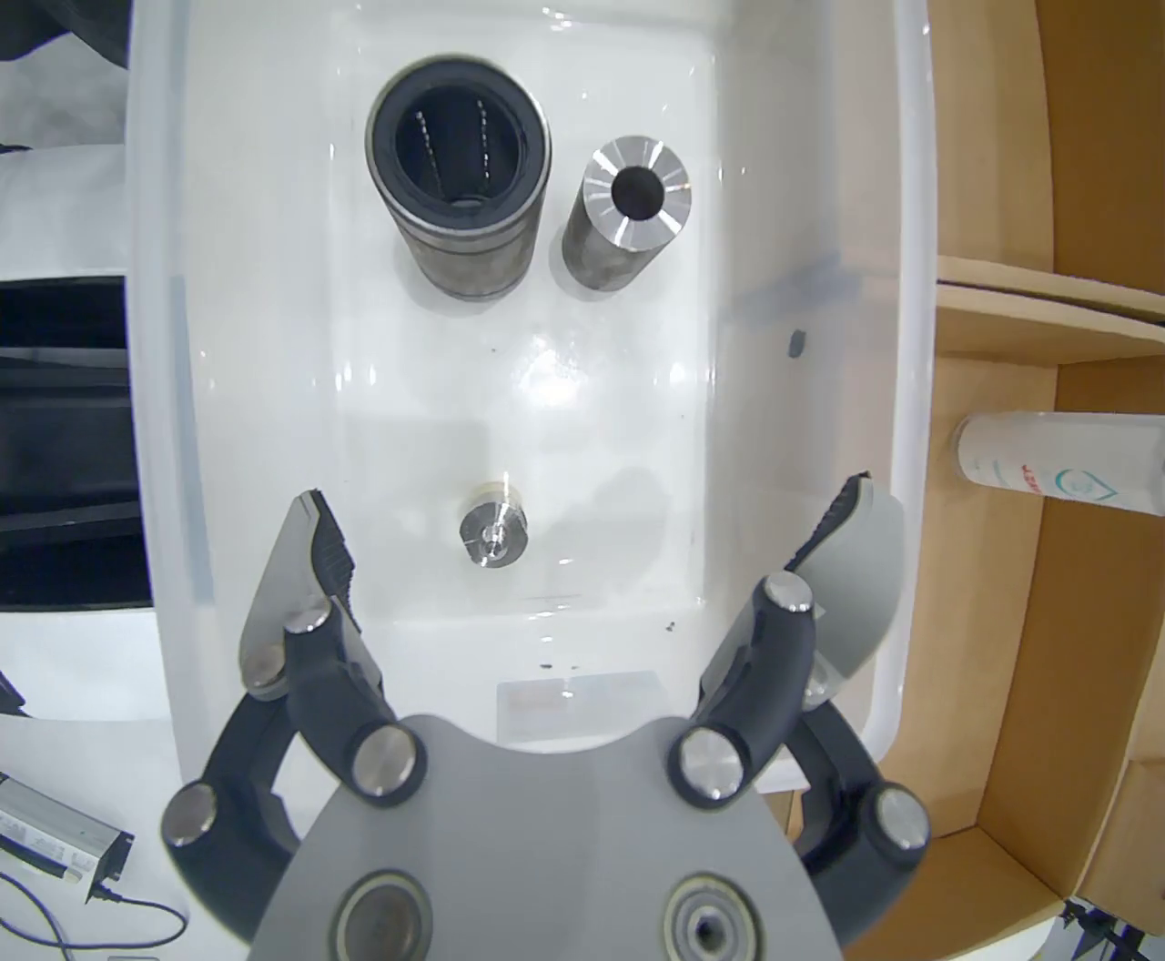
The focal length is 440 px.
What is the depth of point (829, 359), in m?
0.140
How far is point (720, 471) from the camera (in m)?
0.209
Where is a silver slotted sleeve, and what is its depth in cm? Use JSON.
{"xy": [628, 214], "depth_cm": 15.6}
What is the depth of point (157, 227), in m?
0.087
